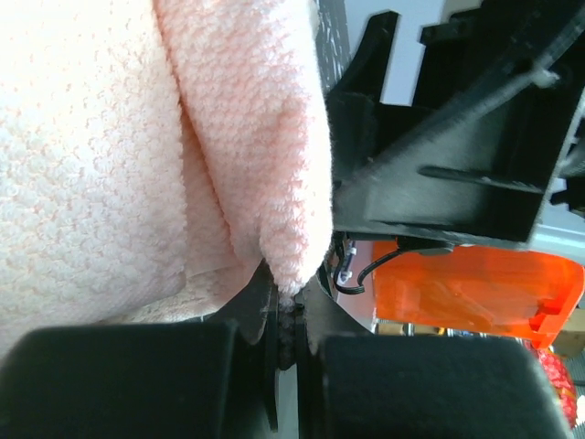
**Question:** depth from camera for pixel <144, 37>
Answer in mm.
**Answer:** The camera is 108 mm from pixel <144, 37>.

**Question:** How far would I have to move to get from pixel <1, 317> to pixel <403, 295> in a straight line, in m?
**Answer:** It's about 0.83 m.

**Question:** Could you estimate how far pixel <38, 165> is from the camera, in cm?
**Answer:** Around 9 cm.

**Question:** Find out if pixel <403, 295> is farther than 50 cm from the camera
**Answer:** Yes.

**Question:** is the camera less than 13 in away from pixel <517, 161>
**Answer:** Yes.

